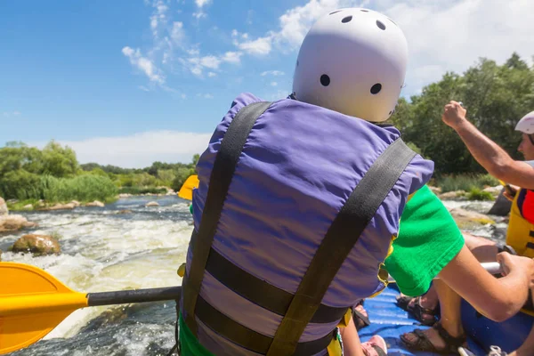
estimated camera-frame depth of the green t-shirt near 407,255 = 24.6 in
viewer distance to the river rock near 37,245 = 181.7 in
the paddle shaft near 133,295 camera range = 39.4 in
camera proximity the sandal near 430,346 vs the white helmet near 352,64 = the white helmet
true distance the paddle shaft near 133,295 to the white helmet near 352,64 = 31.6 in
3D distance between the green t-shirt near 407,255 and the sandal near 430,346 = 37.0 in
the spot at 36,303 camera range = 38.9 in
